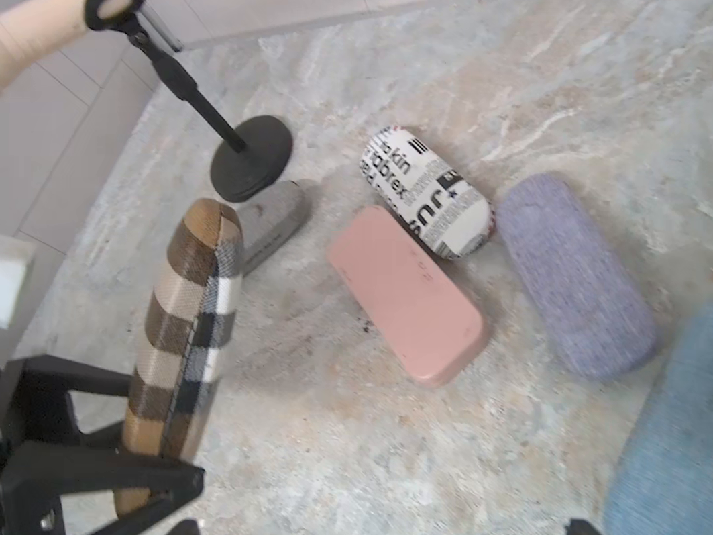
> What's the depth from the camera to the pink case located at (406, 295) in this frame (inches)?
14.7 in
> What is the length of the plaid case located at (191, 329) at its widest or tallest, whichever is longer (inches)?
4.8 in
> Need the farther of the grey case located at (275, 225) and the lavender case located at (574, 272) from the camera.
the grey case
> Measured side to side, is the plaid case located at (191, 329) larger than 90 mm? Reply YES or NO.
NO
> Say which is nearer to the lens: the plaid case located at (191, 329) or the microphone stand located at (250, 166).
the plaid case
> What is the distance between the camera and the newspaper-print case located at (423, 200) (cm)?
39.5 cm
